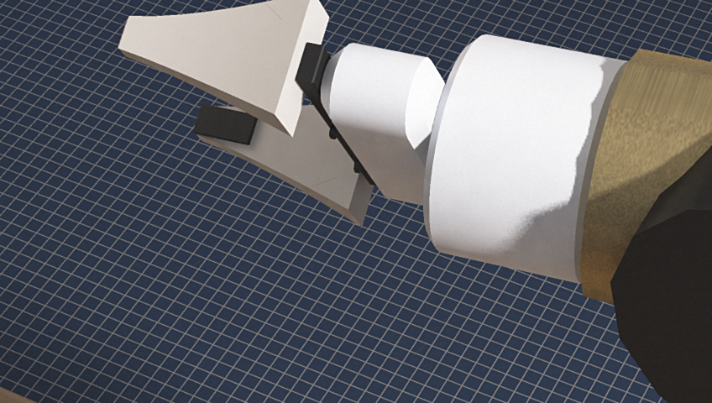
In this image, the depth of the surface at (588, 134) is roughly 592 millimetres.
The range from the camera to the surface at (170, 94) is 2132 millimetres.
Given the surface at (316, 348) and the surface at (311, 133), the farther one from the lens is the surface at (316, 348).
